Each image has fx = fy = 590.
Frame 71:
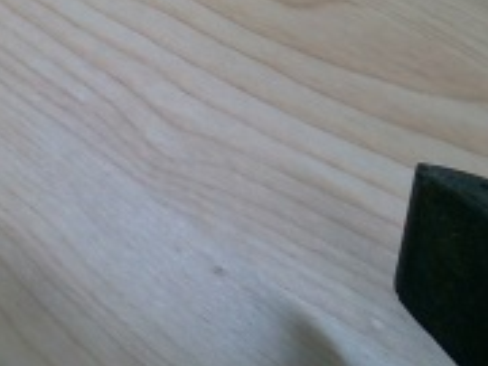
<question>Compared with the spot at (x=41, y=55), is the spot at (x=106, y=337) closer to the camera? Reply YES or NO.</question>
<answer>YES</answer>
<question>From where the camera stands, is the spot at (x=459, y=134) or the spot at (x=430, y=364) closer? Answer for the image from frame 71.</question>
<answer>the spot at (x=430, y=364)</answer>
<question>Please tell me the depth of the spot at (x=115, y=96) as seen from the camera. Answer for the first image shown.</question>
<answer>roughly 13.9 cm</answer>
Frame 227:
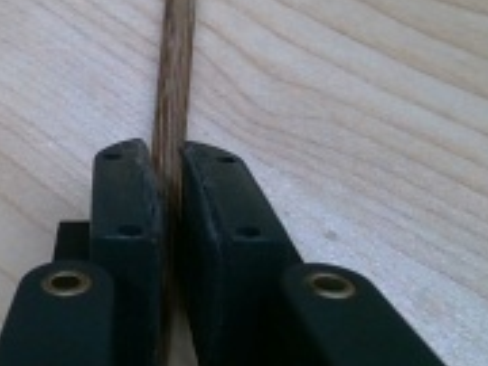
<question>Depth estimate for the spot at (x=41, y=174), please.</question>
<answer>roughly 11.1 cm</answer>
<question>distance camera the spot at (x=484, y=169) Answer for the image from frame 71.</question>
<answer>roughly 15.1 cm</answer>
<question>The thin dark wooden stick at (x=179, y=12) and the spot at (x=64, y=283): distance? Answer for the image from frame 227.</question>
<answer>roughly 8.1 cm</answer>
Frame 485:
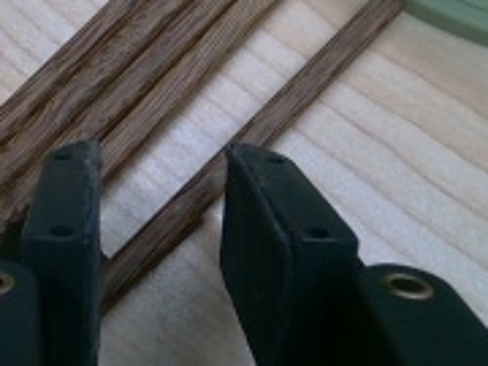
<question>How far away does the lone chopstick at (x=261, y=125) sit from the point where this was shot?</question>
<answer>roughly 12.4 cm</answer>
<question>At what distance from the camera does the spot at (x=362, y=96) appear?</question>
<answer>roughly 13.4 cm</answer>
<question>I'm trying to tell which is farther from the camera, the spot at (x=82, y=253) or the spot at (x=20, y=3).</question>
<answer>the spot at (x=20, y=3)</answer>
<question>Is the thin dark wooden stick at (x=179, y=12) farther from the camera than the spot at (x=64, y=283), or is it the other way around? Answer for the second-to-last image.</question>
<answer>the thin dark wooden stick at (x=179, y=12)</answer>
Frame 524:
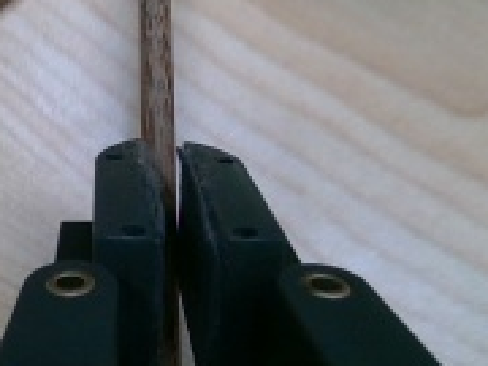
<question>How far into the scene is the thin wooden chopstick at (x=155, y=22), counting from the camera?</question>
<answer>roughly 11.4 cm</answer>
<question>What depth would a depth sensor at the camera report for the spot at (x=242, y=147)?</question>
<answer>roughly 13.4 cm</answer>
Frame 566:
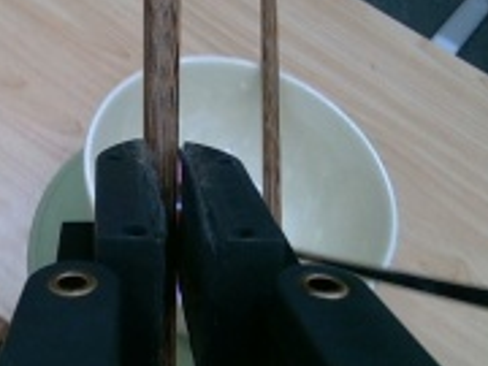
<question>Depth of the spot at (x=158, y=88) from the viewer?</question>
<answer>roughly 10.6 cm</answer>
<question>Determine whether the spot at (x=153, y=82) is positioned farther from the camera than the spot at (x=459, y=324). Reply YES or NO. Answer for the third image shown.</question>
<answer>YES</answer>
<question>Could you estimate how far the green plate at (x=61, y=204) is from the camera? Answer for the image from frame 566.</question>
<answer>roughly 26.5 cm</answer>
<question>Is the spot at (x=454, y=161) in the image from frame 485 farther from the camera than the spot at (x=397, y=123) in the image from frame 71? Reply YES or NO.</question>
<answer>NO</answer>
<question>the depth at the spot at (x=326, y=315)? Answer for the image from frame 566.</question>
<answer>roughly 6.8 cm</answer>
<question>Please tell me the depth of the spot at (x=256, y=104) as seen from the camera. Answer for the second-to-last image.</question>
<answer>roughly 14.0 cm</answer>
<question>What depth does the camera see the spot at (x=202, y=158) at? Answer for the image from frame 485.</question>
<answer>roughly 12.0 cm</answer>
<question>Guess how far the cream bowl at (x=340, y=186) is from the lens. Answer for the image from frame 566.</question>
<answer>roughly 26.4 cm</answer>
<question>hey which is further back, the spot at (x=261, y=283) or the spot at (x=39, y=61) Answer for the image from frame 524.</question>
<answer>the spot at (x=39, y=61)</answer>
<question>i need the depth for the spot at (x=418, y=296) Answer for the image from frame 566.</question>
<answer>roughly 31.1 cm</answer>
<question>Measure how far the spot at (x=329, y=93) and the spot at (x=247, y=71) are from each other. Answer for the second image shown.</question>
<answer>roughly 1.8 cm</answer>
